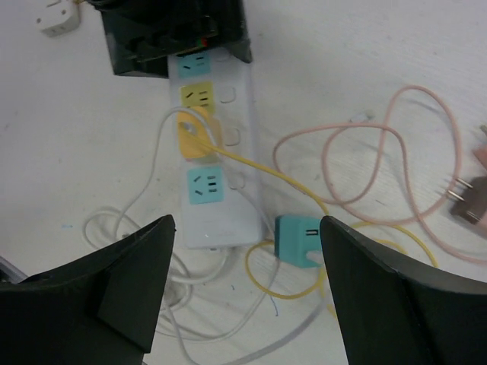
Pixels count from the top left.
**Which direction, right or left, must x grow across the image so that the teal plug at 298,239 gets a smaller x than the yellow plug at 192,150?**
left

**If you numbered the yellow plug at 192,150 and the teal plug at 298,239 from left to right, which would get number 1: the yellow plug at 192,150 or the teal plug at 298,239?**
the yellow plug

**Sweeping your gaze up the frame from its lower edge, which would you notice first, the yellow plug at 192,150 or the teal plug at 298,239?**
the teal plug

